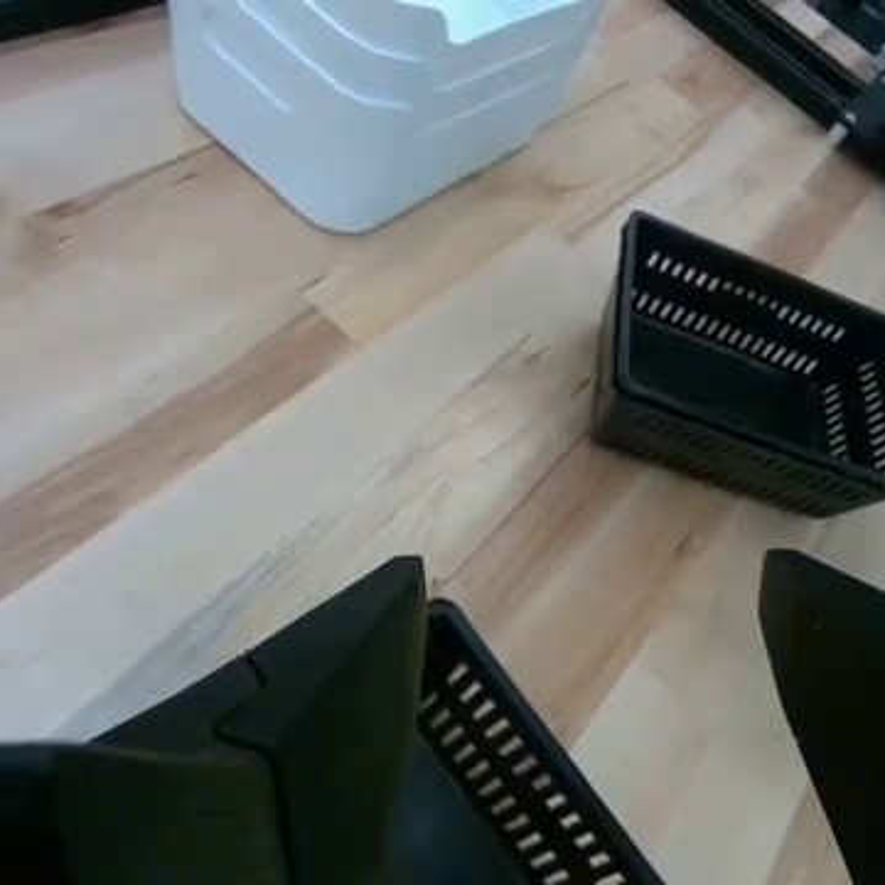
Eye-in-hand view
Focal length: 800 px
Relative to where the gripper currently aims, the askew white basket near x=367, y=109 lies 7 cm left and 8 cm up.
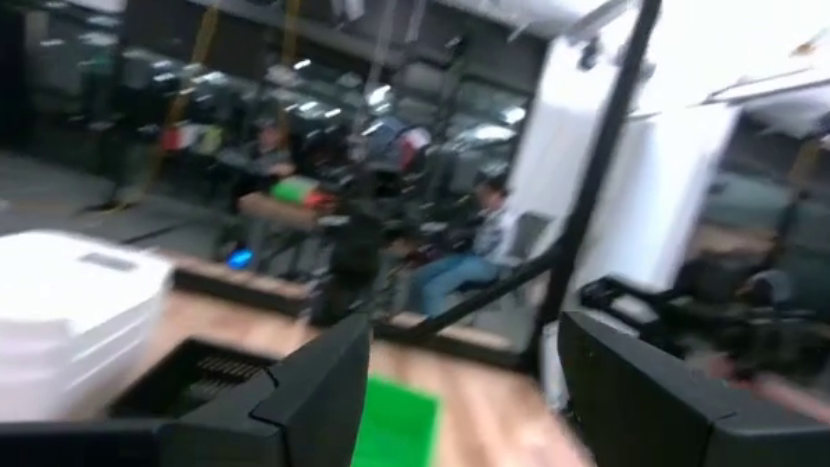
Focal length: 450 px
Relative to where the gripper currently aims, the green basket near x=382, y=438 lies 5 cm left and 29 cm down.
